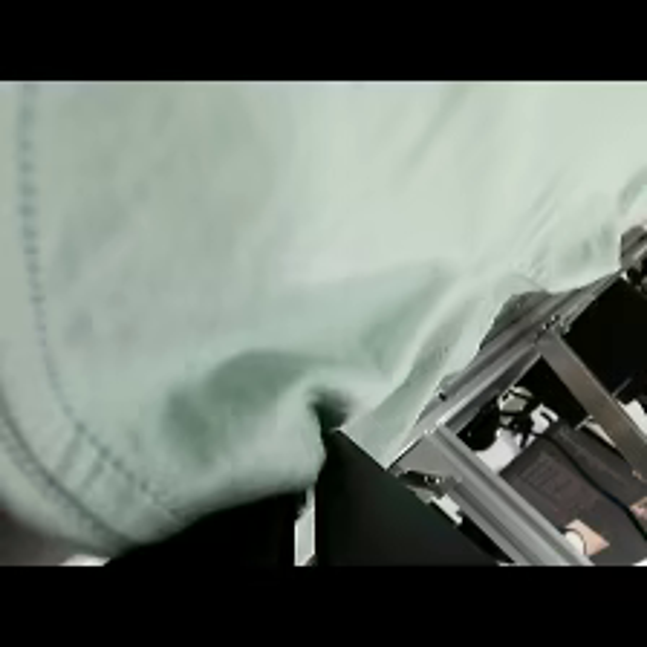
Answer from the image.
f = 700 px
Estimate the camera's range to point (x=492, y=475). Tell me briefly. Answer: It's roughly 37.0 centimetres from the lens.
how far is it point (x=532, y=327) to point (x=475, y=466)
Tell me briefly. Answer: Around 15.8 centimetres, point to point.
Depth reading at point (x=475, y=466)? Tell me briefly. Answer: Around 37.0 centimetres.
